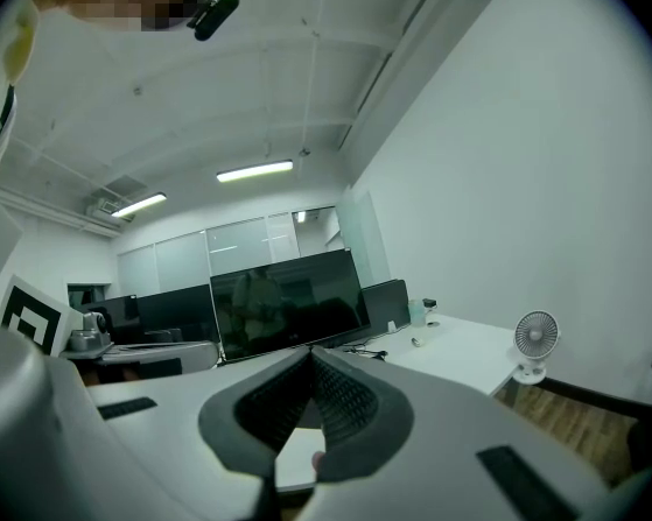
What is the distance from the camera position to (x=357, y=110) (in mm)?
2423

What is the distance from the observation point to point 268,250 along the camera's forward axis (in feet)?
10.044

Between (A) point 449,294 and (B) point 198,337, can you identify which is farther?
(A) point 449,294

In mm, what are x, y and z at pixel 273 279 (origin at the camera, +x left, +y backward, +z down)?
(209, -681, 75)

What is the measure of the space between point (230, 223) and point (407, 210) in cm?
287.2

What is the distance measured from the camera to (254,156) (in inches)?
117.74

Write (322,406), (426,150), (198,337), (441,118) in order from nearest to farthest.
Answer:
(322,406) → (198,337) → (441,118) → (426,150)

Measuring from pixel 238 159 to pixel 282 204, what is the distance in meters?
1.304

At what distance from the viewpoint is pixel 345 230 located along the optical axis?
125.11 inches

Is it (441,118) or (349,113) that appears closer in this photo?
(441,118)

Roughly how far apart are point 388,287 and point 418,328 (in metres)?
0.256

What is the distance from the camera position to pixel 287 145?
2920mm

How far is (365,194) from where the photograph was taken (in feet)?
8.854

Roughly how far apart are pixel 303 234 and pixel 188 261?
7.554 feet

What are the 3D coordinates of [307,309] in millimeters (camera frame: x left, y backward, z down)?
(73, -682, 195)

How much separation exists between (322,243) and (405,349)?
3.053 m

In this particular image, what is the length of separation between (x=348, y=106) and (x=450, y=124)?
2.141 m

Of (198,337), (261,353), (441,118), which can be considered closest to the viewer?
(261,353)

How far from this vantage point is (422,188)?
5.069 ft

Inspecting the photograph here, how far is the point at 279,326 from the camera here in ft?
2.114

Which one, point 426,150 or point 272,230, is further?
point 272,230

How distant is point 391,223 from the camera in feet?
7.209

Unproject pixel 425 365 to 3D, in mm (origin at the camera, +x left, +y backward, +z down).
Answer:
(-336, -501, 350)
